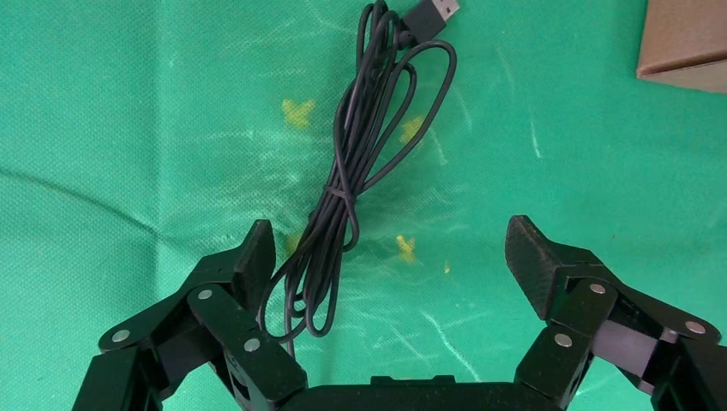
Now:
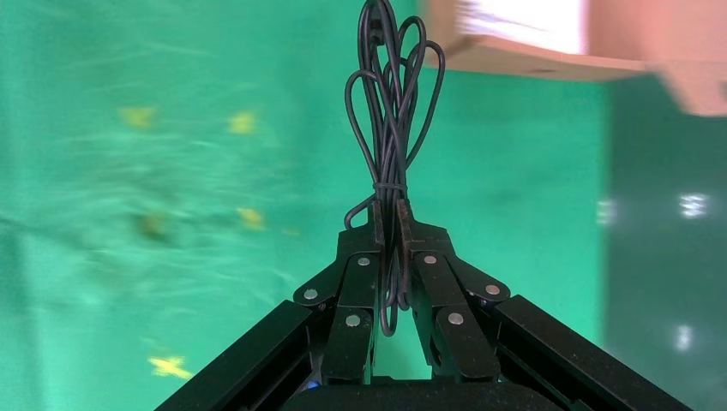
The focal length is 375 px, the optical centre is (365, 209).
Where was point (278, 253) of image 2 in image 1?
[428, 293]
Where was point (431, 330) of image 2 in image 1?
on the gripper
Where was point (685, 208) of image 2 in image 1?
out of view
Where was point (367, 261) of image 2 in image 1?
on the gripper
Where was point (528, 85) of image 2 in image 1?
out of view
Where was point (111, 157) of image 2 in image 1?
[263, 160]
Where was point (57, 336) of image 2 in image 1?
hidden
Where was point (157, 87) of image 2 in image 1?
[326, 78]
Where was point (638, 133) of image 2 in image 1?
out of view
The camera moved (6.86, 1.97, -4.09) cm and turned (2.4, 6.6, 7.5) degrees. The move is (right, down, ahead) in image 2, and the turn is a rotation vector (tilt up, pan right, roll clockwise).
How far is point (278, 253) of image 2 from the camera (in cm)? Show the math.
Same point in image 1: (428, 293)
Lens distortion: small
With the camera's turn undone = (428, 293) rotated by (-2.4, -6.6, -7.5) degrees = (396, 302)
Parallax in x = 396 − 278 = 118 px
Pixels from centre = 396 − 365 = 31 px
Depth = (focal length × move right − pixels from centre × move ahead) / parallax = (375 × 6.86 − 31 × (-4.09)) / 118 = (2572.5 − (-126.79)) / 118 = 2699.29 / 118 = 22.9 cm
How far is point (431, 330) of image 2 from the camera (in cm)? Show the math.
Same point in image 1: it moves with the camera, so can't triangulate
Depth by eye ≈ 9.4 cm
